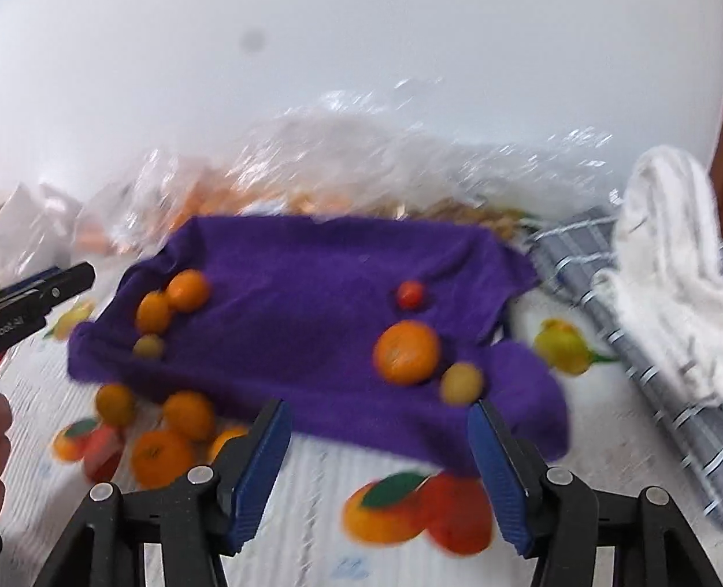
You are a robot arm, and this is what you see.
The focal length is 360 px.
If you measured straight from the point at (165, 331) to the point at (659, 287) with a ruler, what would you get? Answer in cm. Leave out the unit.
41.0
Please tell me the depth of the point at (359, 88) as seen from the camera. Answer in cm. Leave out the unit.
36.5
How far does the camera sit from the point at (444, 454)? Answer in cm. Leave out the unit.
18.0
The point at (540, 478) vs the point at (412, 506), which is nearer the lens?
point at (540, 478)
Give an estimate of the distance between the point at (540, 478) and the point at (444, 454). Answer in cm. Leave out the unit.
12.2
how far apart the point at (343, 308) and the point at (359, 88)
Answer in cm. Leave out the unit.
26.3
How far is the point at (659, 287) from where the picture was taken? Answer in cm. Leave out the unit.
20.8
